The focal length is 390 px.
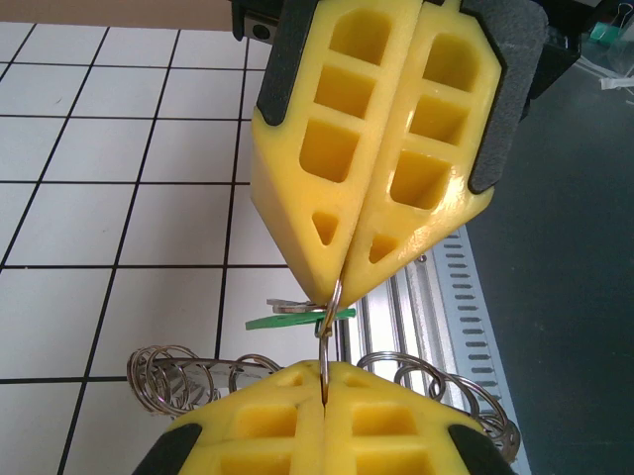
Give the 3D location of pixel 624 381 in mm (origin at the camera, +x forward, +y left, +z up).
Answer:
(326, -260, -119)

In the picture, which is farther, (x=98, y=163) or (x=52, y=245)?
(x=98, y=163)

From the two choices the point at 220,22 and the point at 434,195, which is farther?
the point at 220,22

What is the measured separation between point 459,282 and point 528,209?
13.1cm

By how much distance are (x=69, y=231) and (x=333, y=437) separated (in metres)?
0.394

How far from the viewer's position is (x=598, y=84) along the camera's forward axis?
0.548 meters

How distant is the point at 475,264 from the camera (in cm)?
37.9

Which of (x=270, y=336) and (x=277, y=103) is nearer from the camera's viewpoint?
(x=277, y=103)

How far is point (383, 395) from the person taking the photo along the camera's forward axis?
0.073 m

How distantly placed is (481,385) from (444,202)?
0.957 feet

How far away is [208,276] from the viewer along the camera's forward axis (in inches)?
14.01

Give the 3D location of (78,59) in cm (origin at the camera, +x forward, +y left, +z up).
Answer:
(51.4, 31.3, 23.8)

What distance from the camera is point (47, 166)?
41.4 centimetres

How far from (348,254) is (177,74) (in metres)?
0.517

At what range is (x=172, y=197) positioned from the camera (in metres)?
0.401

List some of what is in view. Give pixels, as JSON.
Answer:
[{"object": "thin wire keyring", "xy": [324, 341]}]

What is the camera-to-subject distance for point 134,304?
33.8cm

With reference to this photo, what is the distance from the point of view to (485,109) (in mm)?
80
